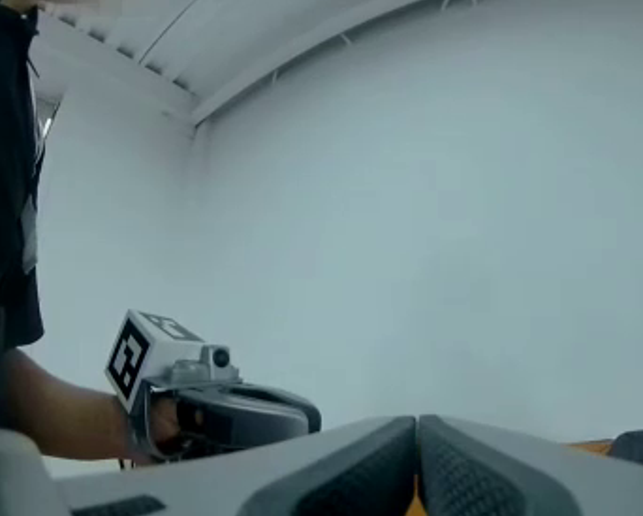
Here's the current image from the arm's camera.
Let me check the distance from the spot at pixel (555,53) to the spot at pixel (371,321). Answer in m. Answer: 1.4 metres
Relative to the camera, is the spot at pixel (555,53) farther off than the spot at pixel (256,106)? Answer: no
How do the spot at pixel (215,292) and the spot at pixel (566,155) compare, which is closer to the camera? Answer: the spot at pixel (566,155)
Between the spot at pixel (254,174) and the spot at pixel (392,87), what's closest to the camera? Answer: the spot at pixel (392,87)
